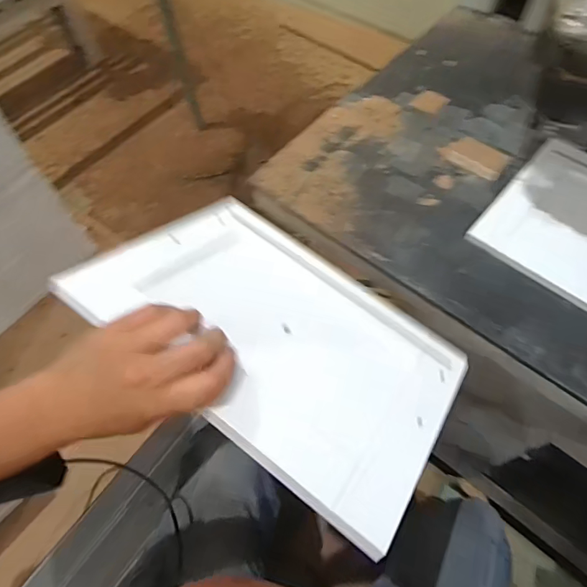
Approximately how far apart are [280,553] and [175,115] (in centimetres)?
147.6

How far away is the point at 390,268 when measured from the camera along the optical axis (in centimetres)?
56.5

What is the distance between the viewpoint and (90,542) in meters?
0.734

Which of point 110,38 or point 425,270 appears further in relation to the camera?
point 110,38

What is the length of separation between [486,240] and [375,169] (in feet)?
0.577

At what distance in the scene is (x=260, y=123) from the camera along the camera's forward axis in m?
1.748

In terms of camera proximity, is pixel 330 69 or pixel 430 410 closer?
pixel 430 410

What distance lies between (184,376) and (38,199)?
46.4cm

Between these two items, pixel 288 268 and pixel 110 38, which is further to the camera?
pixel 110 38

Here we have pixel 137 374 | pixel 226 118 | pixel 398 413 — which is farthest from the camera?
pixel 226 118

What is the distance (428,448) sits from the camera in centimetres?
34.0

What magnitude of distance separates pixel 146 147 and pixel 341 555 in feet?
4.861

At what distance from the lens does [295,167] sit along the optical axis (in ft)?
2.116

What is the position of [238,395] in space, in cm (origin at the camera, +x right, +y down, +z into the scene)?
(-3.9, 7.1, 32.5)

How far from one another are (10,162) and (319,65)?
1.629 meters

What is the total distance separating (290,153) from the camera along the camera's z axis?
0.655 m

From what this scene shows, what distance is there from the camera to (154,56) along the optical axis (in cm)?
202.3

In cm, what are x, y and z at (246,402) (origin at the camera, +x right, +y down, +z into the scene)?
(-3.3, 7.6, 32.4)

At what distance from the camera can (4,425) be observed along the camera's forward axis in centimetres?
30.0

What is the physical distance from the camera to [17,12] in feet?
5.263

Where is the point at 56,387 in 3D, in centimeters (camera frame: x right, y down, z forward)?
(-15.6, 6.2, 30.6)

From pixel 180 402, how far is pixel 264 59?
189.0cm

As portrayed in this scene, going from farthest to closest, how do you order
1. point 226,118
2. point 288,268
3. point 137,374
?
1. point 226,118
2. point 288,268
3. point 137,374
